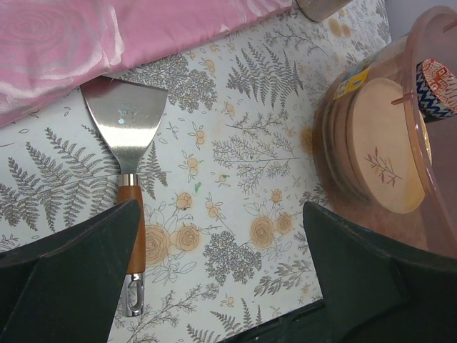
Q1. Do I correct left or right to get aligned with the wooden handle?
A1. left

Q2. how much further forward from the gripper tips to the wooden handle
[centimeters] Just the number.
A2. 6.6

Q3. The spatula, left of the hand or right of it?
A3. left

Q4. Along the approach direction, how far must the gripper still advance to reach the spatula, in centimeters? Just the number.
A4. 14.5

